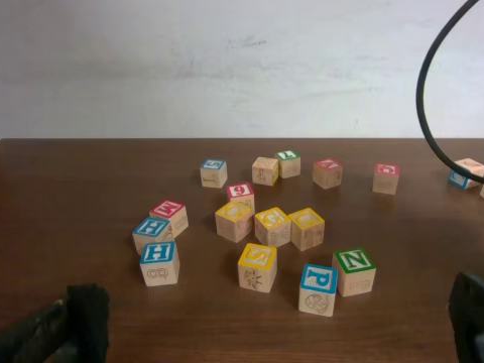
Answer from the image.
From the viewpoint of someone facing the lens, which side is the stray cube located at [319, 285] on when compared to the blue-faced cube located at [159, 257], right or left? left
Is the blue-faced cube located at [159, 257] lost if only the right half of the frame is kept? yes
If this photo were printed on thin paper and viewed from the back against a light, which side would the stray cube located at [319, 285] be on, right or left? left
